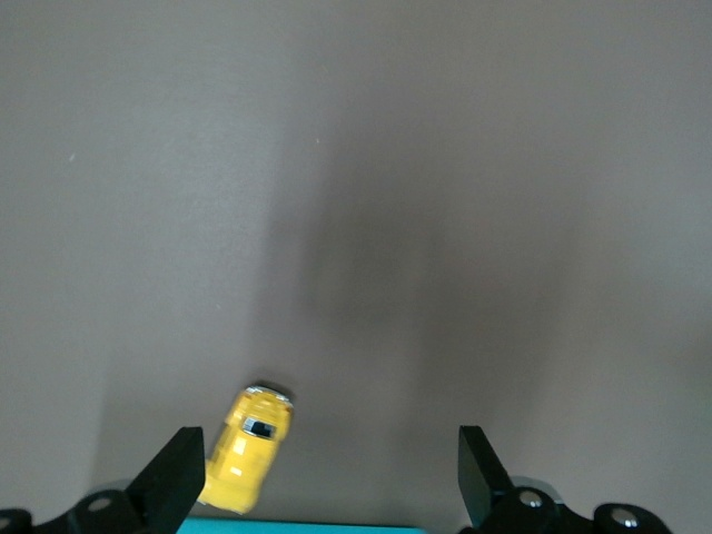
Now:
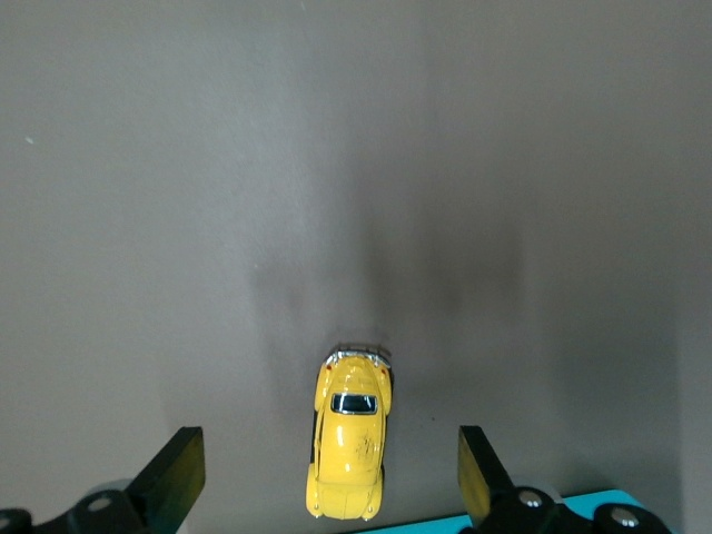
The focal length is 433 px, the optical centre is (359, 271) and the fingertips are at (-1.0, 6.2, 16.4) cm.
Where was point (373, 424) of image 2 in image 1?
[268, 446]
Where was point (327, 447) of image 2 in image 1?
[229, 455]
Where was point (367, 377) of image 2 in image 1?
[274, 411]
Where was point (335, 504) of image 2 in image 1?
[221, 497]
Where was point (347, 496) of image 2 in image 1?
[232, 493]
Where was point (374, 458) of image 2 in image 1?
[260, 471]
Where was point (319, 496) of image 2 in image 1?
[212, 489]
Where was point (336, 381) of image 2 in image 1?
[250, 407]
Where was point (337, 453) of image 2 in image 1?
[235, 460]
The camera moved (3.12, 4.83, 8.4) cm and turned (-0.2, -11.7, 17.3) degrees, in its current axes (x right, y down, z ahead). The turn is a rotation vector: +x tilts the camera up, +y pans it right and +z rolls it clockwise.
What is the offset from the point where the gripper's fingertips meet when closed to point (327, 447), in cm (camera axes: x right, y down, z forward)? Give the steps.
Same point in image 1: (229, 455)
Lens distortion: small
Without the rotation = (229, 455) rotated by (0.2, 11.7, -17.3) degrees = (378, 465)
Disparity in x = 378 − 327 = 51 px
Pixels from centre = 378 − 359 = 19 px
Depth = (focal length × move right − pixels from centre × move ahead) ÷ disparity = (433 × 3.12 − 19 × 8.4) ÷ 51 = (1350.96 − 159.6) ÷ 51 = 1191.36 ÷ 51 = 23.4 cm
Right of the camera = (x − centre x) × depth ÷ focal length = (327 − 359) × 23.4 ÷ 433 = -1.7 cm
Down from the camera = (y − centre y) × depth ÷ focal length = (447 − 271) × 23.4 ÷ 433 = 9.5 cm
Offset = (right, down, depth) − fingertips = (-1.7, 9.5, 23.4) − (-1.0, 6.2, 16.4) = (-0.7, 3.3, 7.0) cm
Is that point where the fingertips would close? no
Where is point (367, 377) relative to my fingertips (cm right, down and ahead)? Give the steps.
Same point in image 1: (274, 411)
Lens distortion: small
Without the rotation = (274, 411) rotated by (0.2, 11.7, -17.3) degrees = (407, 414)
Disparity in x = 407 − 367 = 40 px
Pixels from centre = 407 − 359 = 48 px
Depth = (focal length × move right − pixels from centre × move ahead) ÷ disparity = (433 × 3.12 − 48 × 8.4) ÷ 40 = (1350.96 − 403.2) ÷ 40 = 947.76 ÷ 40 = 23.7 cm
Right of the camera = (x − centre x) × depth ÷ focal length = (367 − 359) × 23.7 ÷ 433 = 0.4 cm
Down from the camera = (y − centre y) × depth ÷ focal length = (377 − 271) × 23.7 ÷ 433 = 5.8 cm
Offset = (right, down, depth) − fingertips = (0.4, 5.8, 23.7) − (-1.0, 6.2, 16.4) = (1.4, -0.4, 7.3) cm
Is that point where the fingertips would close? no
